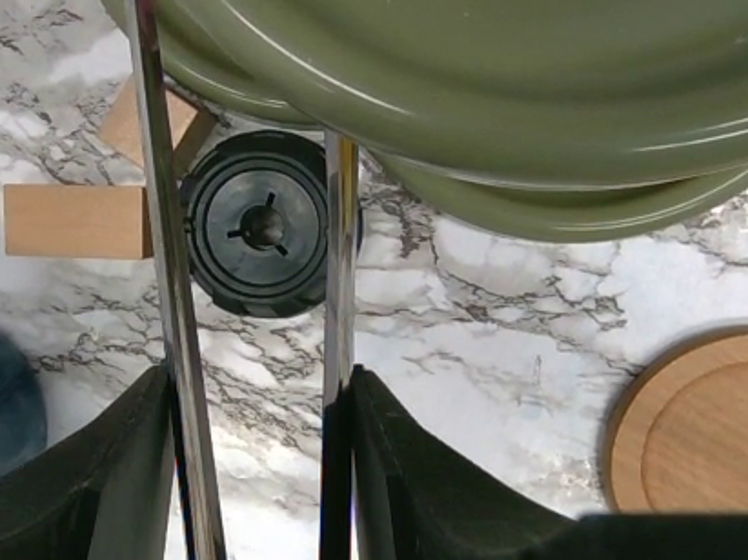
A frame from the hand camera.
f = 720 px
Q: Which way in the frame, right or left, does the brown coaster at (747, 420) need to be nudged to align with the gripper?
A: Left.
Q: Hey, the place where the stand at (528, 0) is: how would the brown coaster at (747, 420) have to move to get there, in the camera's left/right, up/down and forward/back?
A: Left: 11.4 cm; up: 7.8 cm; back: 13.3 cm.
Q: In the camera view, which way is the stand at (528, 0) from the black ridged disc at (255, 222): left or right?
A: Right.
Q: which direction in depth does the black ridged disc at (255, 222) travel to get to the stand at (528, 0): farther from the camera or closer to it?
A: Closer.
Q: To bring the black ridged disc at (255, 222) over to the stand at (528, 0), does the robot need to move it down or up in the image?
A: Up.
